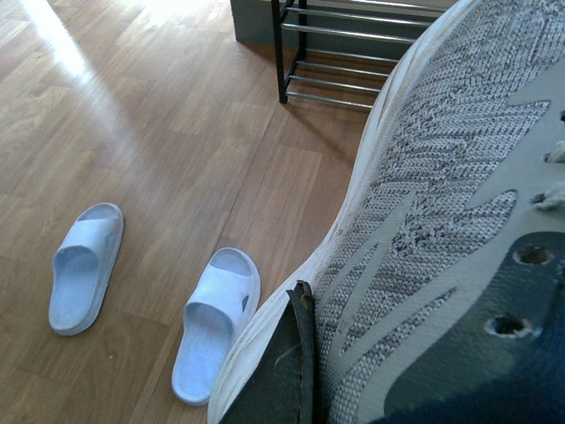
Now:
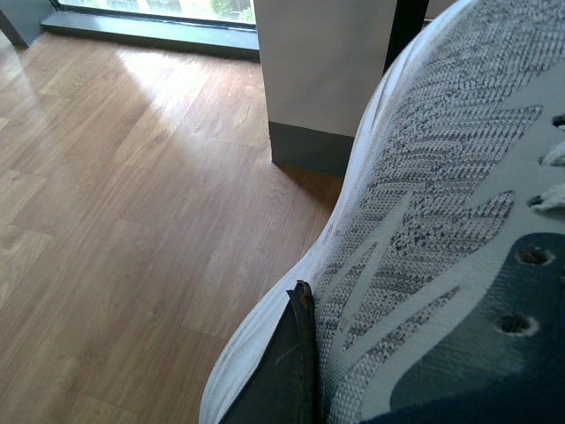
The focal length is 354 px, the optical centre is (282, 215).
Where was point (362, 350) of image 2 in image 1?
on the gripper
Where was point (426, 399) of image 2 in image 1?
on the gripper
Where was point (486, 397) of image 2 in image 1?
on the gripper
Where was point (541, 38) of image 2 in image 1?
moved
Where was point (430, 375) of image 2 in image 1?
on the gripper
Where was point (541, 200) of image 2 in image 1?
on the gripper
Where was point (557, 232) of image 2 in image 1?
on the gripper
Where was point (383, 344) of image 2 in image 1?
on the gripper
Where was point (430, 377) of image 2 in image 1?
on the gripper
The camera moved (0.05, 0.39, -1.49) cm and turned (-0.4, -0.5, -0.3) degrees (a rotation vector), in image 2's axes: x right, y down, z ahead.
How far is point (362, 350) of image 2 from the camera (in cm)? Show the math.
In image 1: it moves with the camera, so can't triangulate
Depth ≈ 6.9 cm
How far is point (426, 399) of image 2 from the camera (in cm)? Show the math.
In image 1: it moves with the camera, so can't triangulate
Depth ≈ 5.8 cm
